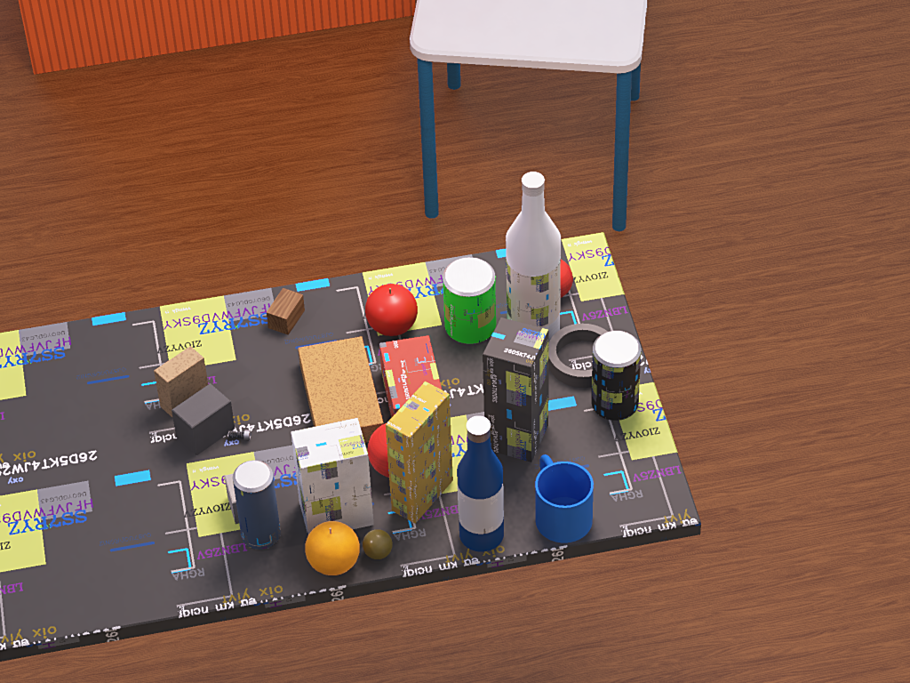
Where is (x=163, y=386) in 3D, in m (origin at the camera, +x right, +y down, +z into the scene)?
(-0.405, 0.062, 3.451)

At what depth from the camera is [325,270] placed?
4955 mm

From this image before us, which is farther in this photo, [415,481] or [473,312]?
[473,312]

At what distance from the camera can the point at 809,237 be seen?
4.98 meters

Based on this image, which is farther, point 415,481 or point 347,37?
point 347,37

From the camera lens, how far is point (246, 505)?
3262 millimetres

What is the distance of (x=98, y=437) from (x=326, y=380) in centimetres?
32.8

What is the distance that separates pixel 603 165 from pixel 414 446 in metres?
1.98

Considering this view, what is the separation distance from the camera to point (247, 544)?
10.938 ft

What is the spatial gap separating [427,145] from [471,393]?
1455 millimetres

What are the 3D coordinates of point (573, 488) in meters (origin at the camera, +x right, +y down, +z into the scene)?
(0.160, 0.198, 3.359)

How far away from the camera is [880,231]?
196.29 inches

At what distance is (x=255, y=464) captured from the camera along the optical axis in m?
3.26

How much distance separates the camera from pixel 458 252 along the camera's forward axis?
4.98 meters

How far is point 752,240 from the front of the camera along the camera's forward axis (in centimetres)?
497.9

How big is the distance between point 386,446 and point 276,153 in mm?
1910

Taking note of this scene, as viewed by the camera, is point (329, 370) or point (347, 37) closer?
point (329, 370)
